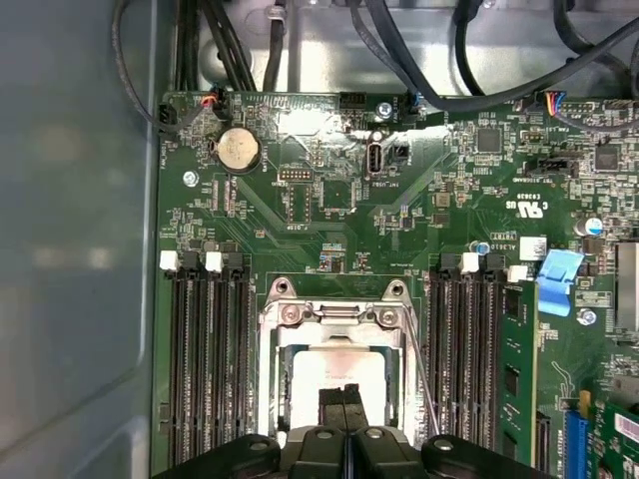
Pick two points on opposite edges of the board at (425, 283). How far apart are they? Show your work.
True span ≈ 22.3 cm
Edges: (157, 282), (614, 285)
Span in pixels = √((614 − 157)² + (285 − 282)²) = 457 px
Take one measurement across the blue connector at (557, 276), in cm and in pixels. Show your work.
True span ≈ 3.0 cm
Edges: (548, 312), (564, 250)
Span in pixels = √((564 − 548)² + (312 − 250)²) = 64 px
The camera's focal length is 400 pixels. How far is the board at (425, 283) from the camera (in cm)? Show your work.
Depth = focal length × true span ÷ span in pixels = 400 × 22.3 ÷ 457 = 19.5 cm
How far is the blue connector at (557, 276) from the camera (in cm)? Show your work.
Depth = focal length × true span ÷ span in pixels = 400 × 3.0 ÷ 64 = 18.8 cm
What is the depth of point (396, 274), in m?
0.192
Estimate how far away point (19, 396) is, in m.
0.111
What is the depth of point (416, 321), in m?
0.190
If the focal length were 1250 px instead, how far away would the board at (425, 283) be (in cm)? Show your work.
Depth = focal length × true span ÷ span in pixels = 1250 × 22.3 ÷ 457 = 61.0 cm
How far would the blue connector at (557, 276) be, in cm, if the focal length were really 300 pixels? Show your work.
Depth = focal length × true span ÷ span in pixels = 300 × 3.0 ÷ 64 = 14.1 cm
